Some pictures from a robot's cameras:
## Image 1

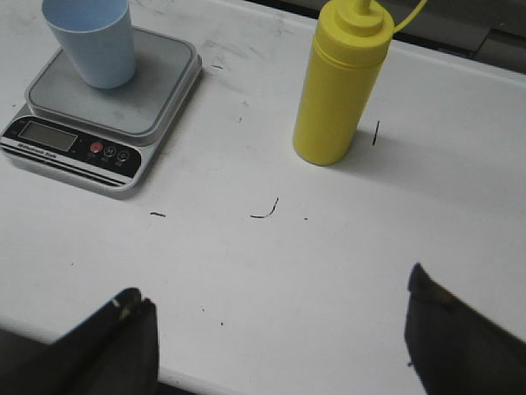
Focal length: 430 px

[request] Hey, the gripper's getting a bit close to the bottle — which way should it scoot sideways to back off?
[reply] left
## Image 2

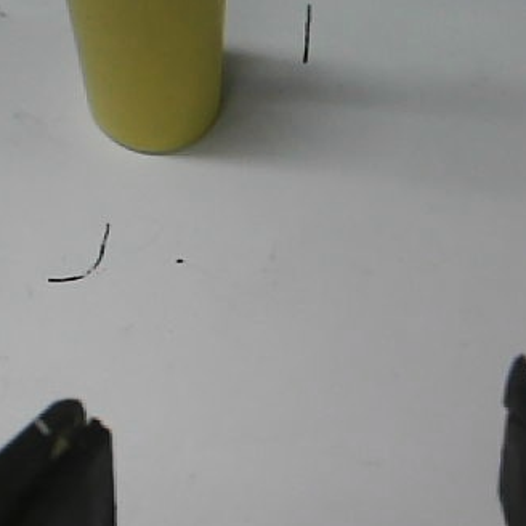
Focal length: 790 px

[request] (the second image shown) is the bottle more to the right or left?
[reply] left
